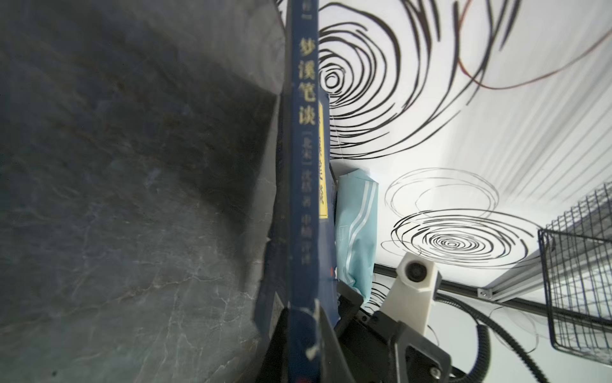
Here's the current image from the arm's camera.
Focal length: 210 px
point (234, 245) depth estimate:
16 cm
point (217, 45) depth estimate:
13 cm
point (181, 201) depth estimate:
12 cm
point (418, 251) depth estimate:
65 cm
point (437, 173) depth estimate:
37 cm
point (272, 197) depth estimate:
20 cm
